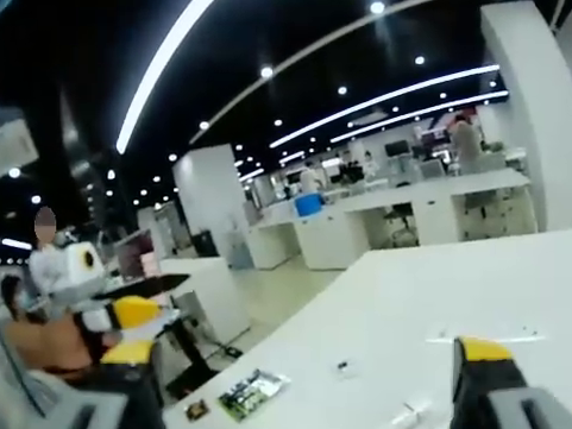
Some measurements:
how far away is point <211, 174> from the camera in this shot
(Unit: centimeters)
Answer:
476.5 cm
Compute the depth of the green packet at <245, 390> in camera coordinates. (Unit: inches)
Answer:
18.3 in
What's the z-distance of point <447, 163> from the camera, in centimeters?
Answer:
363.8 cm
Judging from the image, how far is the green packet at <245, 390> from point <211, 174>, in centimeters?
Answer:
467.9 cm
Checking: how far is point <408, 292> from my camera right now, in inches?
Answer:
26.1 in
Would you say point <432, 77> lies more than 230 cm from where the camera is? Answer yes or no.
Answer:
Yes
